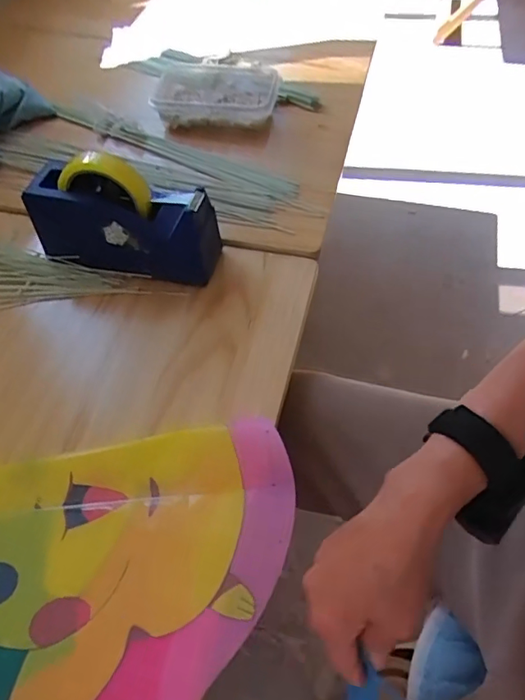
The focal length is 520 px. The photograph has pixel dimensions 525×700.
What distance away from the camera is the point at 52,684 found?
37.5 centimetres

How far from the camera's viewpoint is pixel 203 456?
0.464m

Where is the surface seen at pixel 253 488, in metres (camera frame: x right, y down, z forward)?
(-0.007, 0.121, 0.453)

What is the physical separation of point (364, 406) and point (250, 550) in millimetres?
197

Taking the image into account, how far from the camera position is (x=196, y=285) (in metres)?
0.599

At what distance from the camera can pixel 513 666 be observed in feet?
1.160

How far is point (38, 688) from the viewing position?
0.374 metres

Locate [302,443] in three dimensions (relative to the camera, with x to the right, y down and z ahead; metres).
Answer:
(0.041, 0.097, 0.541)

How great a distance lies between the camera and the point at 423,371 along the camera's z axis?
1.163 metres

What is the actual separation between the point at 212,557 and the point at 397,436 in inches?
8.82

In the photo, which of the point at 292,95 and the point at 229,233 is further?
the point at 292,95

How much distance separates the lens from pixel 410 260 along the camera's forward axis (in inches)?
56.41

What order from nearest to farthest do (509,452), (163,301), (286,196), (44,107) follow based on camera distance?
(509,452)
(163,301)
(286,196)
(44,107)

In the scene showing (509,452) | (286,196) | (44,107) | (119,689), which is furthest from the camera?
(44,107)

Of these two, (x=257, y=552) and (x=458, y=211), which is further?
(x=458, y=211)

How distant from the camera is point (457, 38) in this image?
1.820 m

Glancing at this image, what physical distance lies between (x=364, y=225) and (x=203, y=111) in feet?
2.639

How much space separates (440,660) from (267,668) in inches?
17.10

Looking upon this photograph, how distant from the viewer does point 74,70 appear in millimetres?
864

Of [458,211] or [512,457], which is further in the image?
[458,211]

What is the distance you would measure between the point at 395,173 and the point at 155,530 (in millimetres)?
1313

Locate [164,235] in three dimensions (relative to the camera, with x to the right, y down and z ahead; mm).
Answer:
(-106, -123, 562)

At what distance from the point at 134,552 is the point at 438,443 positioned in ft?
0.844
